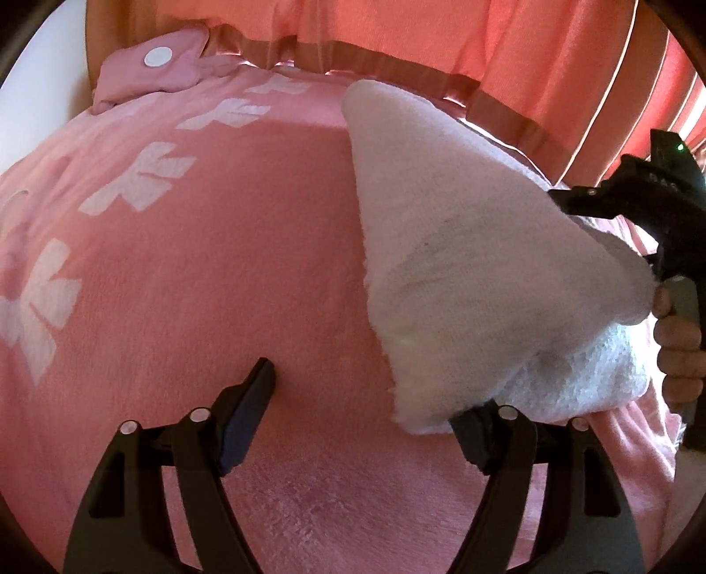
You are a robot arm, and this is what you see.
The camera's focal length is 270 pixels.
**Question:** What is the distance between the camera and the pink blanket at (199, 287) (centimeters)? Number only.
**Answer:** 13

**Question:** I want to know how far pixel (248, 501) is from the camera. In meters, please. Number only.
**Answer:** 0.08

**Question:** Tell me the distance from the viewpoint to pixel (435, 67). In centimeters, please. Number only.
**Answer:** 35

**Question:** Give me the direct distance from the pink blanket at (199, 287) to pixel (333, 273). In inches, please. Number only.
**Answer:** 3

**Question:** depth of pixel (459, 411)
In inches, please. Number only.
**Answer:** 3

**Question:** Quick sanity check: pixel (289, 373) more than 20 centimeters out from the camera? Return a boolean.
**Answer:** False

